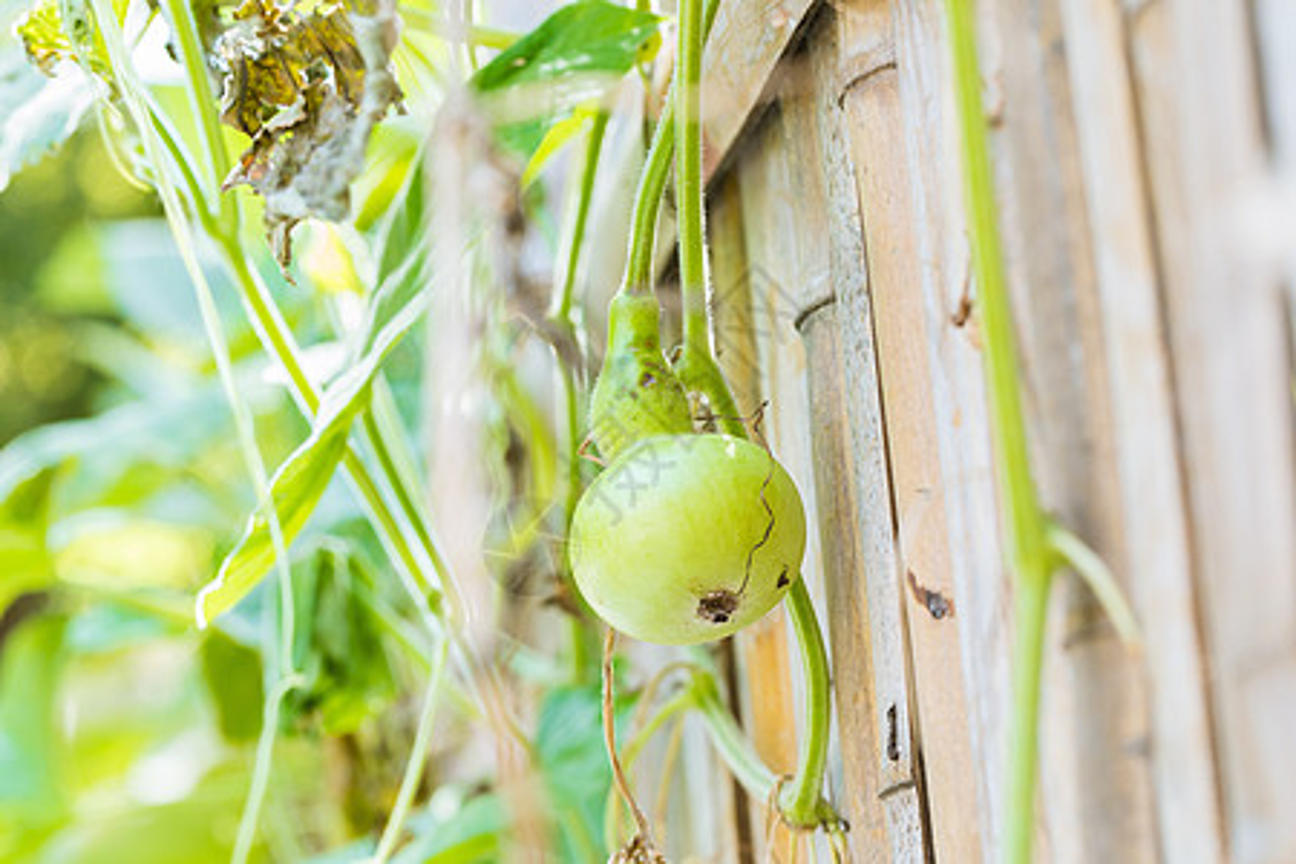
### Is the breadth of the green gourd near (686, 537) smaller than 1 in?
No

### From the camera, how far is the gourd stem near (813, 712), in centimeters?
81.7 cm

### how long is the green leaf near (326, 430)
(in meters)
0.213 m

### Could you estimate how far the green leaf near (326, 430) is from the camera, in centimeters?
91.6 cm

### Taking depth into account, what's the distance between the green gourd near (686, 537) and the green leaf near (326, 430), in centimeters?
24.1 cm

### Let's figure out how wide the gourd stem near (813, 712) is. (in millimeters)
9 mm

